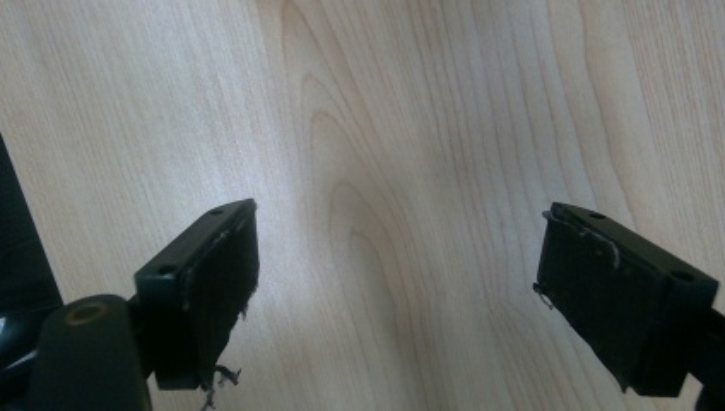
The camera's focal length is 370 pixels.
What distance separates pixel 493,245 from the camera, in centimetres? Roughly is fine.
Maybe 16 centimetres.
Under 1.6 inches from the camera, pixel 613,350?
no
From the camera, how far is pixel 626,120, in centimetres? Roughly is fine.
The camera is 16 centimetres from pixel 626,120.
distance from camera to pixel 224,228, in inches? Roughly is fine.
Approximately 3 inches.
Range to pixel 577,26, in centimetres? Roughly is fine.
15 centimetres or so.
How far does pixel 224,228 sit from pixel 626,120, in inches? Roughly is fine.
About 6 inches.
